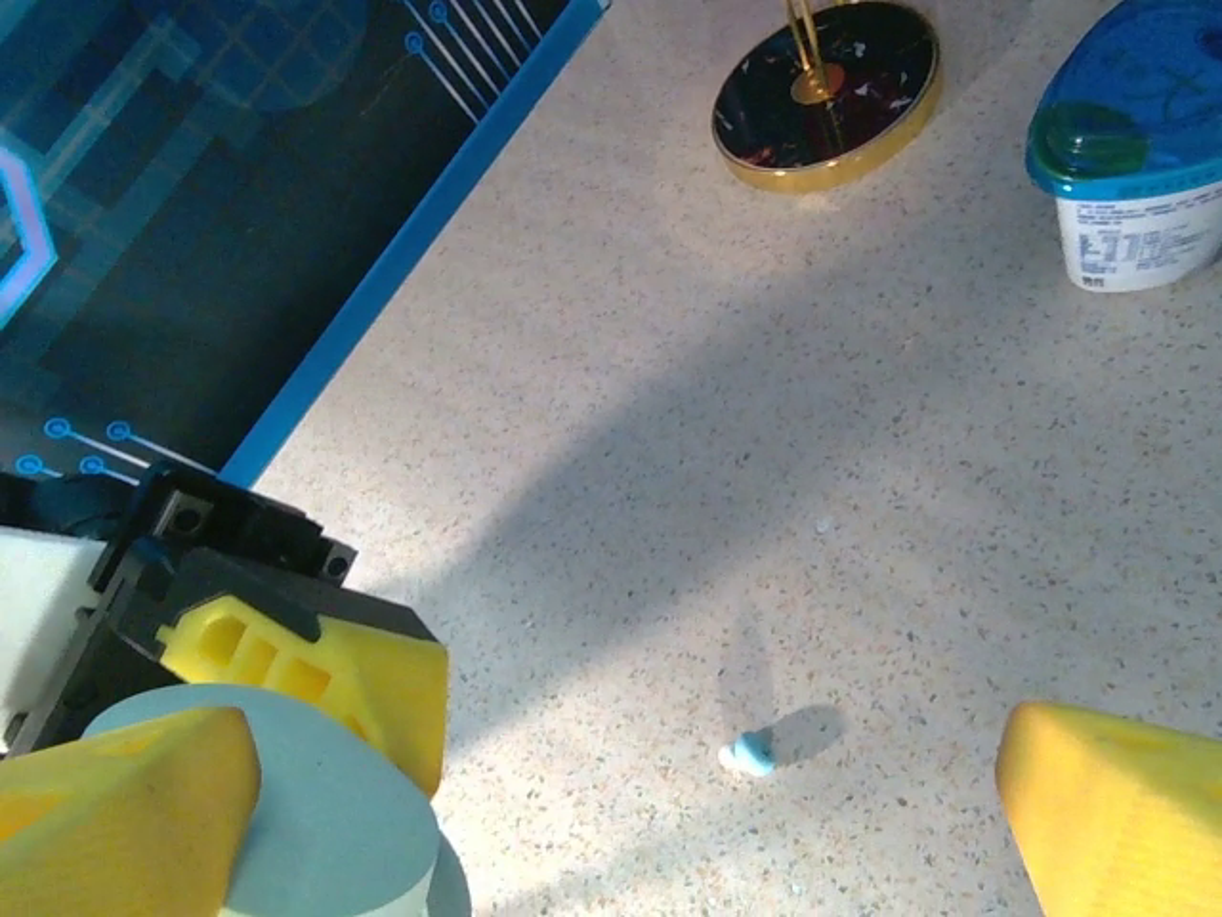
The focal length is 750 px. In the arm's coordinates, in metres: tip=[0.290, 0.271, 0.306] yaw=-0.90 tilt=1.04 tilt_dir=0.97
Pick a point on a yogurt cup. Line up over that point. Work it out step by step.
Yogurt cup: at (1127, 182)
Where the gripper would land: (924, 839)
Offset right in the picture ≈ 0.136 m
Offset up in the picture ≈ 0.229 m
Picture right, in the arm's axes = (cos(yaw), sin(yaw)) = (cos(-0.90), sin(-0.90)) = (0.622, -0.783)
Picture up, in the arm's axes = (-sin(yaw), cos(yaw)) = (0.783, 0.622)
Move = offset right × picture right + offset up × picture up = 0.136 × (0.622, -0.783) + 0.229 × (0.783, 0.622) = (0.264, 0.036) m
Target = tip + move = (0.290, 0.271) + (0.264, 0.036) = (0.554, 0.307) m
Distance to move = √(0.264² + 0.036²) = 0.266 m
Lined up already (within 0.02 m)? 0.266 ≥ 0.02, so no
